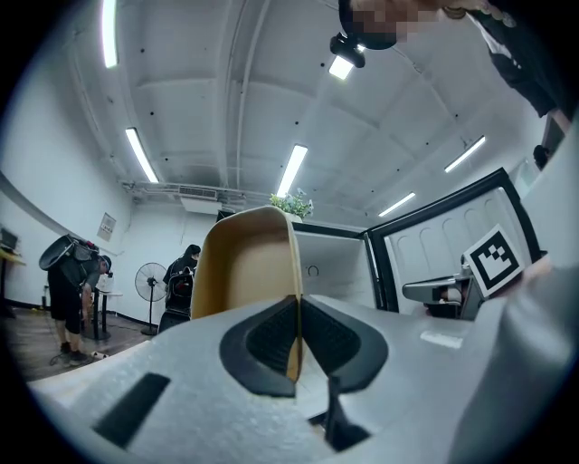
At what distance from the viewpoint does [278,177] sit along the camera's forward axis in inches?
126.07

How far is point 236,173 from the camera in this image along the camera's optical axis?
279.1 centimetres

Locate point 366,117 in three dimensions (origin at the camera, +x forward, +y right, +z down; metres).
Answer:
(1.898, 1.383, -2.100)

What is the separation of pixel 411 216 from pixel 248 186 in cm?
353.1

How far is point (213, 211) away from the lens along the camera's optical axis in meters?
3.120

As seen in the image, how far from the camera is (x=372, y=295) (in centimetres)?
32.5

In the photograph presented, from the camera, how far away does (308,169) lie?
3.075 m

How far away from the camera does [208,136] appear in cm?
194.7

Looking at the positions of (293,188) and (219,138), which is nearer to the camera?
(219,138)

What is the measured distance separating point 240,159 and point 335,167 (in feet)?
7.181

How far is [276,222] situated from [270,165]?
3103 mm

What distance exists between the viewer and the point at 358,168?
303.7 centimetres

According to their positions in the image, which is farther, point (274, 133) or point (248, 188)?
point (248, 188)

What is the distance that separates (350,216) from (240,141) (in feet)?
12.000

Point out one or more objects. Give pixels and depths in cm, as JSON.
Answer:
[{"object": "container", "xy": [245, 264], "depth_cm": 17.0}]

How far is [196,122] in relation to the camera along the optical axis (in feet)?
5.480

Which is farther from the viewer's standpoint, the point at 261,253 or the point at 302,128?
the point at 302,128

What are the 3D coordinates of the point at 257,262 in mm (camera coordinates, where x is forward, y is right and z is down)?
(166, -43, 39)
